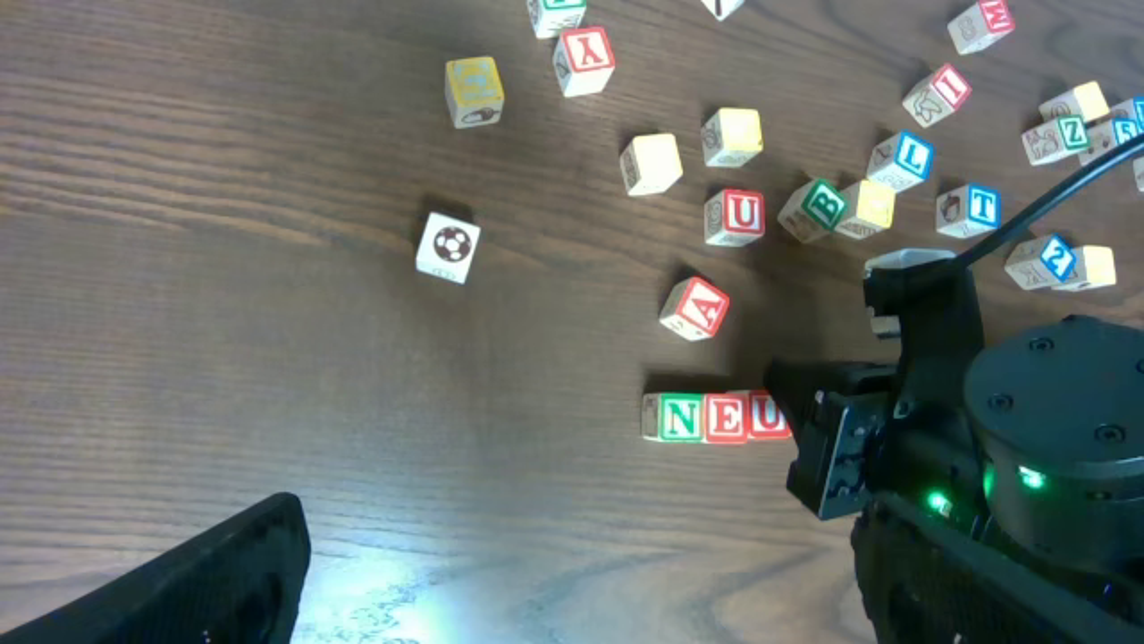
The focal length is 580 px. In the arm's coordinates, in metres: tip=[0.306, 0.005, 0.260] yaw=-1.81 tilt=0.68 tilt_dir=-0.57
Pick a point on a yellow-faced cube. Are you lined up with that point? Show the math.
Yellow-faced cube: at (474, 90)
Where the gripper would land, going straight down: (459, 455)
Offset right in the picture: about -0.003 m
Offset up in the picture: about 0.220 m
Picture right, in the arm's axes = (cos(yaw), sin(yaw)) = (cos(-1.81), sin(-1.81)) = (-0.237, -0.972)
Picture up, in the arm's axes = (-sin(yaw), cos(yaw)) = (0.972, -0.237)
Move = offset right * picture right + offset up * picture up = -0.003 * (-0.237, -0.972) + 0.220 * (0.972, -0.237) = (0.215, -0.049) m
Goal = tip + move = (0.306, 0.005) + (0.215, -0.049) = (0.521, -0.044) m
Distance to move = sqrt(0.215^2 + (-0.049)^2) = 0.221 m
Lined up (within 0.02 m)? 0.221 >= 0.02, so no
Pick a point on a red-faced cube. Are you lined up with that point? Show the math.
Red-faced cube: at (737, 208)
Where the gripper would land, going straight down: (459, 455)
Offset right in the picture: about 0.173 m
Offset up in the picture: about 0.163 m
Picture right, in the arm's axes = (cos(yaw), sin(yaw)) = (cos(-1.81), sin(-1.81)) = (-0.237, -0.972)
Picture up, in the arm's axes = (-sin(yaw), cos(yaw)) = (0.972, -0.237)
Move = offset right * picture right + offset up * picture up = 0.173 * (-0.237, -0.972) + 0.163 * (0.972, -0.237) = (0.117, -0.207) m
Goal = tip + move = (0.306, 0.005) + (0.117, -0.207) = (0.423, -0.202) m
Distance to move = sqrt(0.117^2 + (-0.207)^2) = 0.238 m
Lined up (within 0.02 m)? 0.238 >= 0.02, so no
